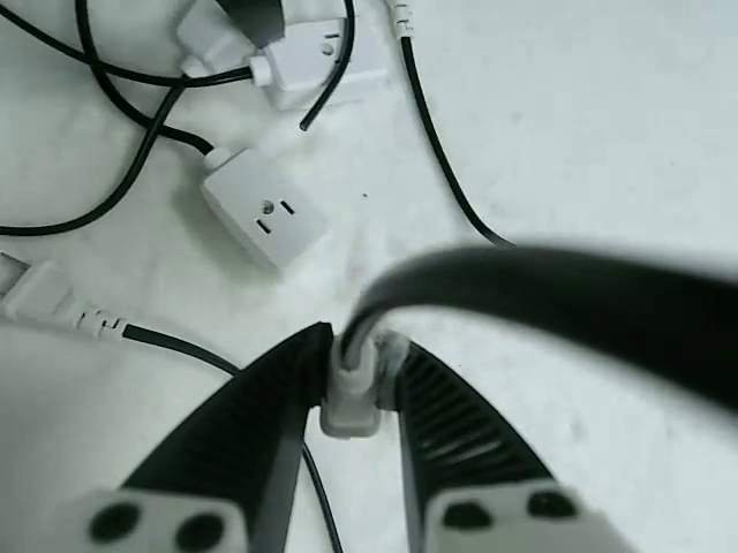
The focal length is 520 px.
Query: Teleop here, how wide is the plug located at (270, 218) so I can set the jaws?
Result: 29 millimetres
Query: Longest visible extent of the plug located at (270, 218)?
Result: 53 millimetres
